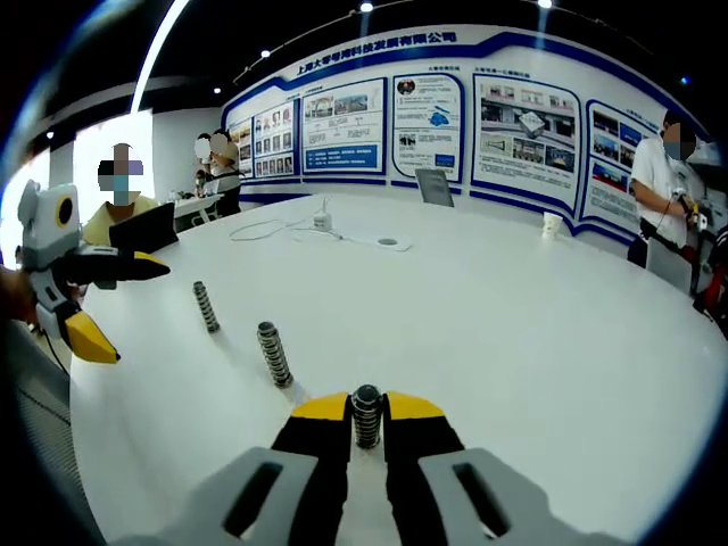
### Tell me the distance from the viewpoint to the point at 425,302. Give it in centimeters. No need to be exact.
Looks like 29 centimeters.

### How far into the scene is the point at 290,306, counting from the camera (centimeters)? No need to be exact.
27 centimeters or so.

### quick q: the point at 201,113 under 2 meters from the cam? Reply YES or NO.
NO

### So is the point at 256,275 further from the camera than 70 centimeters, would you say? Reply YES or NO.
NO

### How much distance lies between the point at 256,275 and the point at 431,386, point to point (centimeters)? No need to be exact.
Estimated: 29 centimeters.

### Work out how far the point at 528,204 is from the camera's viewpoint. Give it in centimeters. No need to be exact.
It's roughly 160 centimeters from the lens.

